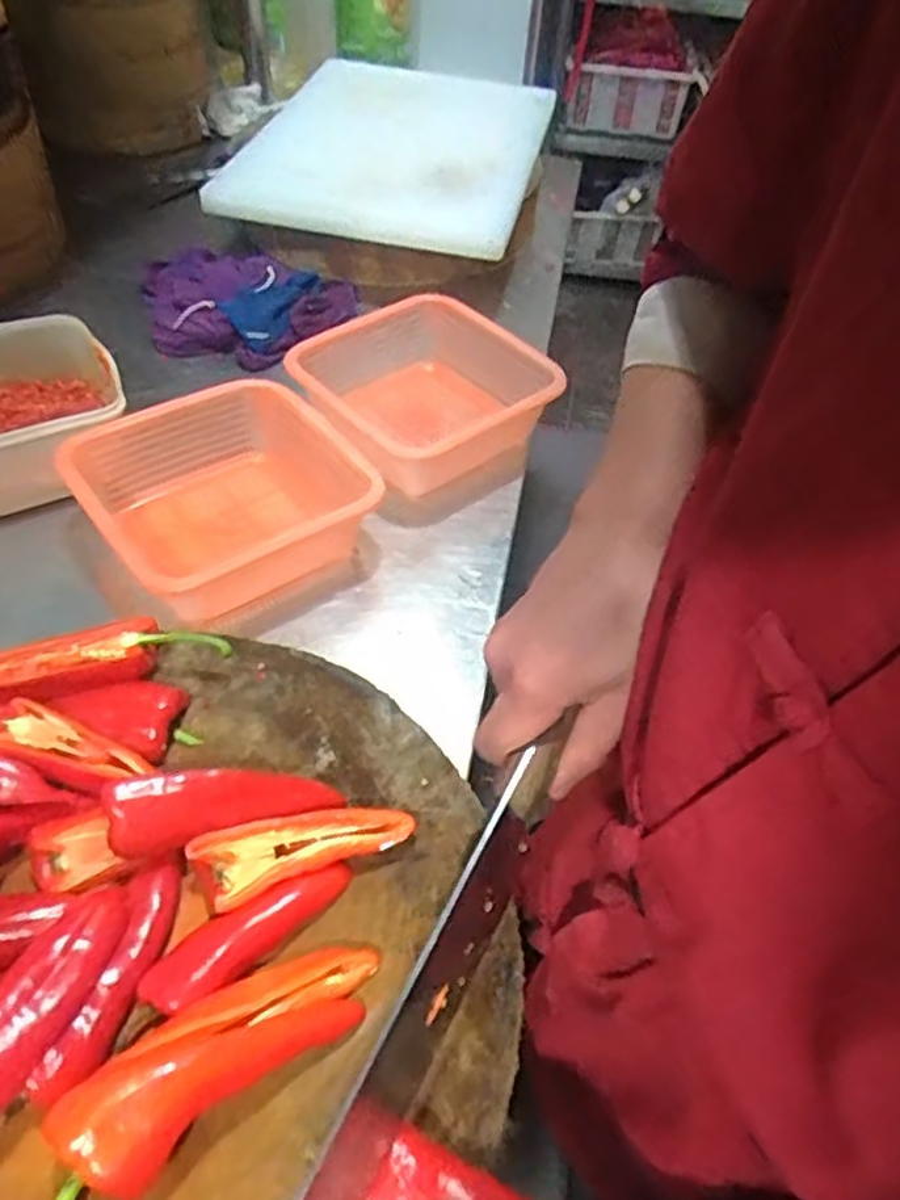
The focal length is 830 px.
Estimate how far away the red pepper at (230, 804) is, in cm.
46.4
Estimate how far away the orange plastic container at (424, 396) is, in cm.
80.7
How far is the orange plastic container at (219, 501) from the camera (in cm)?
69.8
